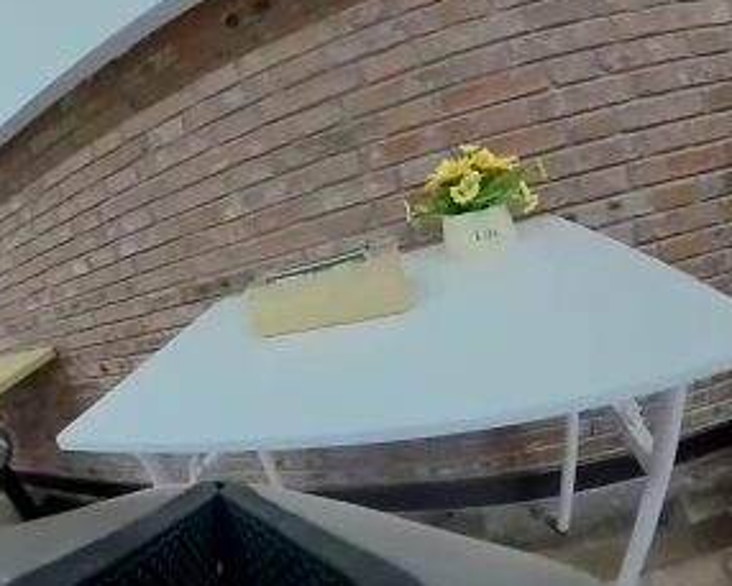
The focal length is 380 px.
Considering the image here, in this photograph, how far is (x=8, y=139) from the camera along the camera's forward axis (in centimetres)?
79.8

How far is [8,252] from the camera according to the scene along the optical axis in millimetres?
967

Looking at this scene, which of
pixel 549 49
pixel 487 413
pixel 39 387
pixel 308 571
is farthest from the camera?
pixel 39 387

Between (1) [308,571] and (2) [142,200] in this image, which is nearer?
(1) [308,571]

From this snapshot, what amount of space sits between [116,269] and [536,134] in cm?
110.3

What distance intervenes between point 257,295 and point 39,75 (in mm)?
829

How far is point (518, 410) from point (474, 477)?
0.890m

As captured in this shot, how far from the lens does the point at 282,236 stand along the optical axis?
0.894 meters

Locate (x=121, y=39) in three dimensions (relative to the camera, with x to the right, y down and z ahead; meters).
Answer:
(-0.503, -0.597, 0.670)

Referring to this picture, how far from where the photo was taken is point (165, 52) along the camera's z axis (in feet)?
2.523

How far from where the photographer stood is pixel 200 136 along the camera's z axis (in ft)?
2.728

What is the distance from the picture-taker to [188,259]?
0.929m

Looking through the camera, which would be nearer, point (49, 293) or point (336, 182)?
point (336, 182)

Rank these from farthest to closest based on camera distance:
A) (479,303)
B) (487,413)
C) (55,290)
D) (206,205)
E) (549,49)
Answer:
(55,290) → (206,205) → (549,49) → (479,303) → (487,413)

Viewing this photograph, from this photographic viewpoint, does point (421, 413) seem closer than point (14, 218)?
Yes

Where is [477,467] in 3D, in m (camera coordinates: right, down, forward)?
(0.325, 0.466, 1.059)

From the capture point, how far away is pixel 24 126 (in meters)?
0.793

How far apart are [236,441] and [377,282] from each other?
0.285 m

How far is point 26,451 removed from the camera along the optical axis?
1.295 m

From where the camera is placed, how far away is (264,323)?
580 mm

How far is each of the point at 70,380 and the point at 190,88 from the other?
3.624ft

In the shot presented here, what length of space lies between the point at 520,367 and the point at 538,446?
81.3 cm

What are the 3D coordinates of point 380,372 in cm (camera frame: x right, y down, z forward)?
(1.6, 8.2, 41.1)
